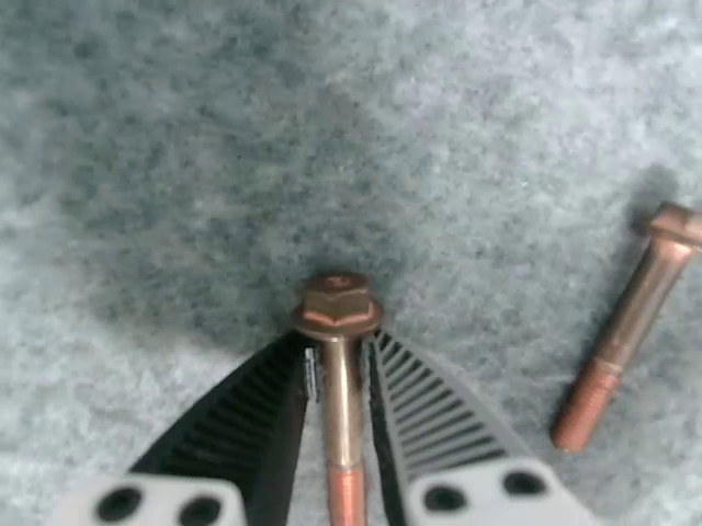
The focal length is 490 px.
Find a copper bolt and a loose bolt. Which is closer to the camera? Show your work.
Copper bolt: pixel (342, 411), depth ≈ 11.7 cm
Loose bolt: pixel (625, 330), depth ≈ 14.1 cm
Compare the depths: 11.7 < 14.1
Answer: copper bolt
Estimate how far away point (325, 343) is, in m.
0.11
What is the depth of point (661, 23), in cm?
13.3
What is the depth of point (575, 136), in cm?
13.3
